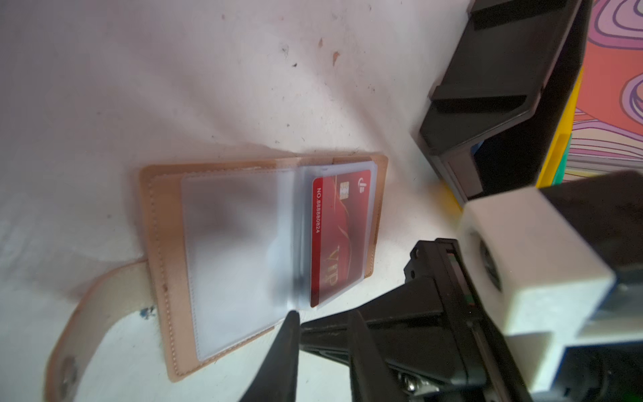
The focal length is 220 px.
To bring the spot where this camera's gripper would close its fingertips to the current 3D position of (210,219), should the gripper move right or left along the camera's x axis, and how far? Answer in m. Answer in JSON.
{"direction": "left", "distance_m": 0.056}

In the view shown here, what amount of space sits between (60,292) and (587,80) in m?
0.849

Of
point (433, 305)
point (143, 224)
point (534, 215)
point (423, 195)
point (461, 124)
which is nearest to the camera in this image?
point (534, 215)

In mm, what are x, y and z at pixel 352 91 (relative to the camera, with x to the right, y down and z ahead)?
(19, -65, 147)

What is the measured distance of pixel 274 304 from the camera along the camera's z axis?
15.2cm

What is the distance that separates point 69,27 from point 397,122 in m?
0.183

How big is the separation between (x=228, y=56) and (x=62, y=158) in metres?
0.069

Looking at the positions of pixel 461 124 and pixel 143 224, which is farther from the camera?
pixel 461 124

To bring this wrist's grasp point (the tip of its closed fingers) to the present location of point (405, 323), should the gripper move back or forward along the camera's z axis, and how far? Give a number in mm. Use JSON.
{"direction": "forward", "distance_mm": 25}

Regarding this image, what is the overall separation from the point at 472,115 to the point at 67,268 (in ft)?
0.821

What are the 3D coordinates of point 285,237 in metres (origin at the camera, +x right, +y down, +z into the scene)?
(-0.024, 0.024, 0.145)

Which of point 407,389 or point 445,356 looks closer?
point 445,356

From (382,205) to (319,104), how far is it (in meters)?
0.106

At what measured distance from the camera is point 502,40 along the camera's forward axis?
188 millimetres

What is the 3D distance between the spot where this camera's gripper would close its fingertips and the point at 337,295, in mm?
81

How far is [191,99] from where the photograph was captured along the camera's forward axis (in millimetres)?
94

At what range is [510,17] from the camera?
0.191 meters

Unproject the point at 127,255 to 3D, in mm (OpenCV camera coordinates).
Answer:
(-83, 23, 94)

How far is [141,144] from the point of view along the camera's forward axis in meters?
0.087

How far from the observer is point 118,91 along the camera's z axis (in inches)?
3.15

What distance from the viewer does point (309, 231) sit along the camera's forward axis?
13.9cm

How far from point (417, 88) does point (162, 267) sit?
214 mm

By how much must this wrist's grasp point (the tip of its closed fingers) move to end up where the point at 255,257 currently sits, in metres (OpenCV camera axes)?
(-0.040, -0.018, 0.040)

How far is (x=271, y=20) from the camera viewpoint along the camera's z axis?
105mm

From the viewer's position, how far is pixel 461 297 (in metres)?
0.121

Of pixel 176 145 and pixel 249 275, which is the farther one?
pixel 249 275

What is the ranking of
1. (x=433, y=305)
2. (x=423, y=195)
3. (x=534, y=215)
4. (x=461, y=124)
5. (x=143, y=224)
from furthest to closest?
(x=423, y=195)
(x=461, y=124)
(x=433, y=305)
(x=143, y=224)
(x=534, y=215)
